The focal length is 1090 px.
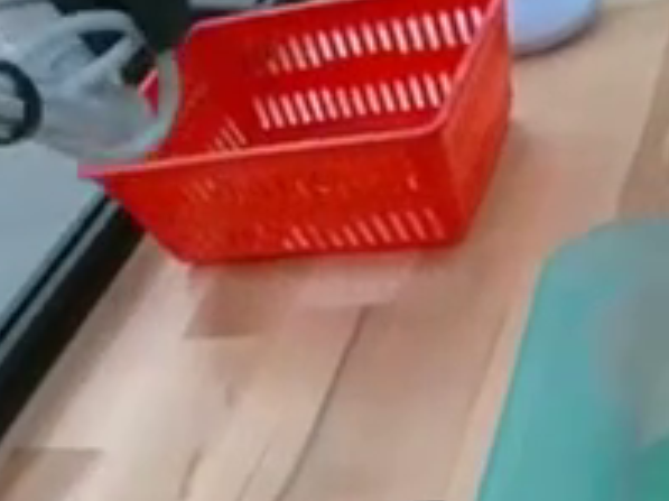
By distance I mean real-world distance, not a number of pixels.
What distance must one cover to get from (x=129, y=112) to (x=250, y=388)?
0.176 metres

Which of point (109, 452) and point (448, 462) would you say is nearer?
point (448, 462)

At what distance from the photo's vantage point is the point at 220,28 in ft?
1.609

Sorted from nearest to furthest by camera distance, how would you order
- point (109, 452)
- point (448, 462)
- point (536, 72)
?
point (448, 462) < point (109, 452) < point (536, 72)

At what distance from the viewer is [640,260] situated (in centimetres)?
26.7

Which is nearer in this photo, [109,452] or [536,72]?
[109,452]

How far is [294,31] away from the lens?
482mm

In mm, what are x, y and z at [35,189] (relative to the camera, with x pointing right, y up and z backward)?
(-667, 129, -2622)

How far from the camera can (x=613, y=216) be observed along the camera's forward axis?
0.380 meters

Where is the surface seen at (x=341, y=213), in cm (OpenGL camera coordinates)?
(0.4, 1.3, -40.4)

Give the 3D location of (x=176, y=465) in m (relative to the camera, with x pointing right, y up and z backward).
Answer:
(-0.051, -0.071, -0.363)

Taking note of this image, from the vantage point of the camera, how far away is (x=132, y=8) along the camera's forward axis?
0.223 meters

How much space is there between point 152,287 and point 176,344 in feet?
0.148

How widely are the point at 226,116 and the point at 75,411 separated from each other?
0.161 meters

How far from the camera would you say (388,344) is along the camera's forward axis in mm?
371

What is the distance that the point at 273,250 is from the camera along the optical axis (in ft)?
1.415

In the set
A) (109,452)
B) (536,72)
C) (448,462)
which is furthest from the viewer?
(536,72)

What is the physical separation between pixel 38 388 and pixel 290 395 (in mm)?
114

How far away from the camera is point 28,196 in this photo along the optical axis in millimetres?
2605

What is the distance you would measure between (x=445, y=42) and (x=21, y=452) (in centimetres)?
22.9

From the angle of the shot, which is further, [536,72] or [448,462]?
[536,72]

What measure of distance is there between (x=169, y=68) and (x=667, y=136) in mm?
232

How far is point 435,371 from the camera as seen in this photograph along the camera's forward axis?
351mm
